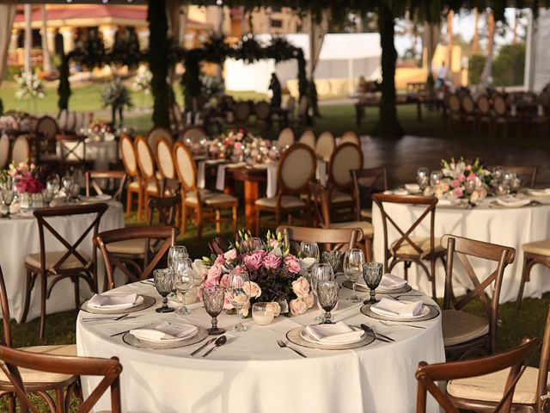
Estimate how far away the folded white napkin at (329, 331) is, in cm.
308.6
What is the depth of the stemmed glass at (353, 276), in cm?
368.8
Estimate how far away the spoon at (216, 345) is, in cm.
309.2
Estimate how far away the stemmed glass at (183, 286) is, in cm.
341.8
